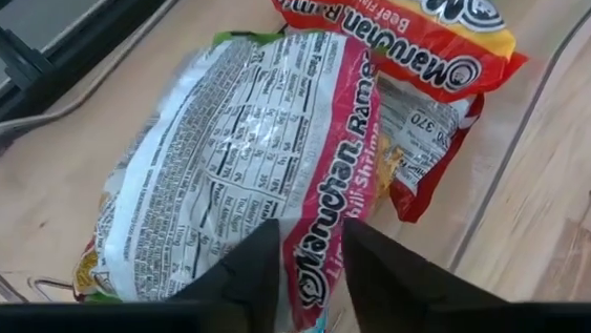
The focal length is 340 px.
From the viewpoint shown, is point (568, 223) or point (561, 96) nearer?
point (568, 223)

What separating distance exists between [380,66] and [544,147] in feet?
0.487

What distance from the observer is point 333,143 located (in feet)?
0.368

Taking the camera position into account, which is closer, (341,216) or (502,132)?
(341,216)

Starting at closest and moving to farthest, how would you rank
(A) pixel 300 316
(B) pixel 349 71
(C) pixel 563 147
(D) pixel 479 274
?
1. (A) pixel 300 316
2. (B) pixel 349 71
3. (D) pixel 479 274
4. (C) pixel 563 147

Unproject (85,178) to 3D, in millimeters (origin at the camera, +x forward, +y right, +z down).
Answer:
(222, -141, 8)

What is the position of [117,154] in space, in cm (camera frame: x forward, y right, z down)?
(22.8, -12.2, -0.8)

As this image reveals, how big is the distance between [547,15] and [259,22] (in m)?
0.219

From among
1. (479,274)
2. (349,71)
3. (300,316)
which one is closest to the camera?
(300,316)

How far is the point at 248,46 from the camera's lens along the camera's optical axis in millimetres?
143

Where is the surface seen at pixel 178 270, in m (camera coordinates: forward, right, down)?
(0.100, -0.035, 0.031)

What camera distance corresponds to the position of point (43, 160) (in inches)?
8.93

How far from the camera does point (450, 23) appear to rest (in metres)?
0.142

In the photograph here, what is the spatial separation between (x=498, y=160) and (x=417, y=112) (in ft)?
0.280

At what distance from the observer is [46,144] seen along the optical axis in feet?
0.757

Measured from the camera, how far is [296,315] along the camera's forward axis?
3.95 inches

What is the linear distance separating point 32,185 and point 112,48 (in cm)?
11.5

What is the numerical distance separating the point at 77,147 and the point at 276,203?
0.194 meters

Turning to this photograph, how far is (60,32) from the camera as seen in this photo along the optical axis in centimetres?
24.7

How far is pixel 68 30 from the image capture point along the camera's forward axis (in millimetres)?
247

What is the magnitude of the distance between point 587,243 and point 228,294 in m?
0.241

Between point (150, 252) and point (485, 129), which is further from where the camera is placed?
point (485, 129)

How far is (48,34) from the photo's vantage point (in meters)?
0.248
